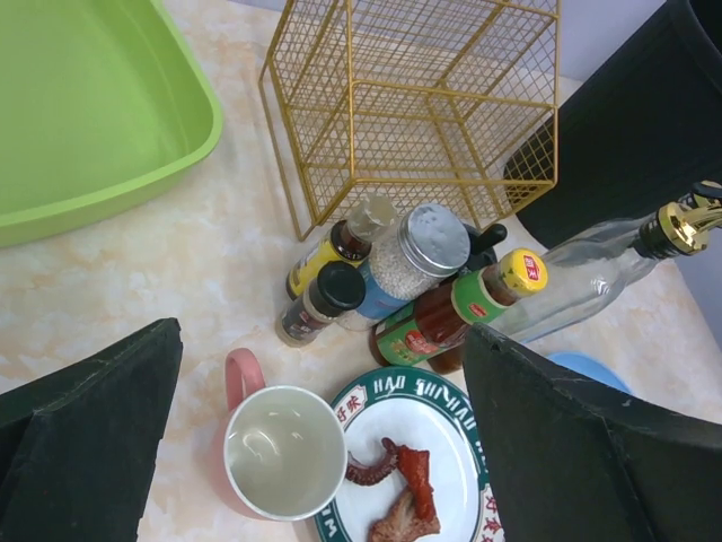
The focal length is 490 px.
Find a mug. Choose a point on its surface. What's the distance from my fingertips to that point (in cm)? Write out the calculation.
Where the fingertips would meet: at (317, 334), depth ≈ 14.9 cm
Mug: at (278, 452), depth ≈ 38.5 cm
Ahead = object depth - fingertip depth = 38.5 - 14.9 = 23.6 cm
Right of the fingertips ≈ -3.1 cm
Down from the fingertips ≈ 12.4 cm
Straight-line distance = sqrt(ahead^2 + right^2 + down^2) = sqrt(23.6^2 + (-3.1)^2 + 12.4^2) = 26.8 cm
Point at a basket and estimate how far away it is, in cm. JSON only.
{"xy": [443, 72], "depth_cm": 65.3}
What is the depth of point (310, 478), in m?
0.33
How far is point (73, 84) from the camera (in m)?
0.47
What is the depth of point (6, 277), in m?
0.38
